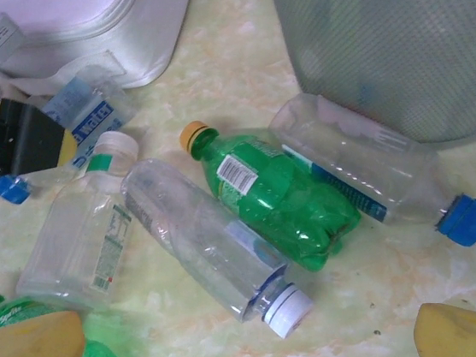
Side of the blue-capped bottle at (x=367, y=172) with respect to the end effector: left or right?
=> Confirmed: right.
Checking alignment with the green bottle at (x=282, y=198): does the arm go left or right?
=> I'd say right.
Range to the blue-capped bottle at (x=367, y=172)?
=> 22.4 cm or so.
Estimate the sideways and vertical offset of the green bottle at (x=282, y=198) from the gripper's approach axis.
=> It's 2.6 cm to the right and 2.6 cm down in the gripper's frame.
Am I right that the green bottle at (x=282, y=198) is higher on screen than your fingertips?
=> Yes.
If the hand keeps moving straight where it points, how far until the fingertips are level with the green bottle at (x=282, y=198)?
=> Estimated 13.6 cm.
